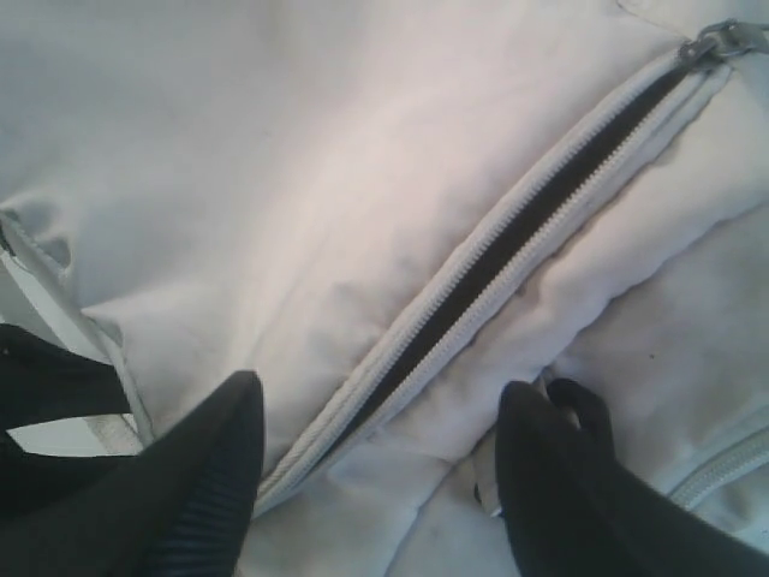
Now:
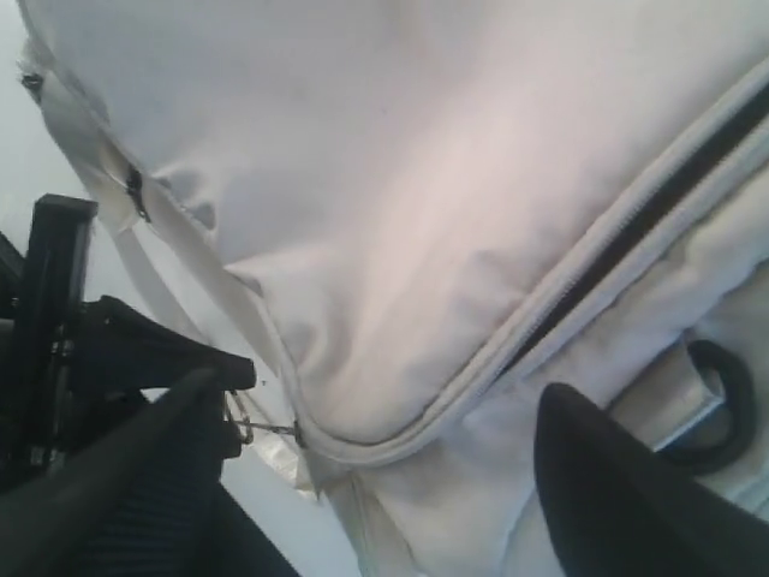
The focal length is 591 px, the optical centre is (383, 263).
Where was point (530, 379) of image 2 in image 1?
[391, 425]
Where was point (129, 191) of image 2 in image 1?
out of view
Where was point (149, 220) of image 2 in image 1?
[14, 254]
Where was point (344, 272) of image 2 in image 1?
[212, 310]
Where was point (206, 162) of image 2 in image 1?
[63, 190]
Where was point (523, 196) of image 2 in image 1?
[385, 227]
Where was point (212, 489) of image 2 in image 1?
on the gripper
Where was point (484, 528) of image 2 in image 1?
out of view
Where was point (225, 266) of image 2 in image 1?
[82, 309]
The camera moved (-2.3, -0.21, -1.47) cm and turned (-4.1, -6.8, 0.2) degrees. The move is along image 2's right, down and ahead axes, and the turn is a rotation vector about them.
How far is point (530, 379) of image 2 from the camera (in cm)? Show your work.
In image 1: (391, 425)
Lens distortion: small
With the camera's turn undone = (391, 425) rotated by (4.1, 6.8, -0.2) degrees = (461, 381)
Parallax in x = 461 - 530 = -69 px
Pixels from centre = 461 - 383 = 78 px
Depth = (focal length * move right - pixels from centre * move ahead) / parallax = (591 * (-2.3) - 78 * (-1.47)) / (-69) = (-1359.3 - (-114.66)) / (-69) = -1244.64 / (-69) = 18.0 cm
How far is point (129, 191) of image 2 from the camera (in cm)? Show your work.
In image 1: out of view, so can't triangulate
Depth: about 37.5 cm
